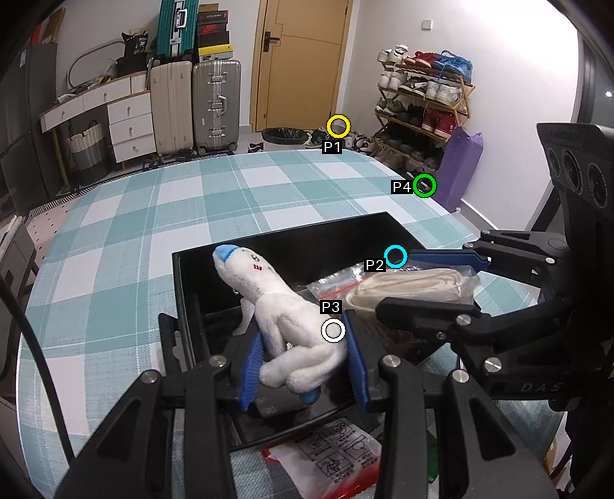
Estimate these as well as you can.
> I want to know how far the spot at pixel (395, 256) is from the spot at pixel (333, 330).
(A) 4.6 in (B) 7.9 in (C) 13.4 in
(A)
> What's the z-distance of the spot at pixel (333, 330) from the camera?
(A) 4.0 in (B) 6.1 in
(A)
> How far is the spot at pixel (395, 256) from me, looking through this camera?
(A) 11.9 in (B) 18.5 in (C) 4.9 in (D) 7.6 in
(D)
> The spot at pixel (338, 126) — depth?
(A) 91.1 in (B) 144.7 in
(A)
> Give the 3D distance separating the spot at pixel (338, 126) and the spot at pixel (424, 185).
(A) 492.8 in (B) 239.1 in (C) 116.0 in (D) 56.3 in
(D)
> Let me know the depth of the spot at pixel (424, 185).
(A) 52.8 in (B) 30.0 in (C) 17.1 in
(A)
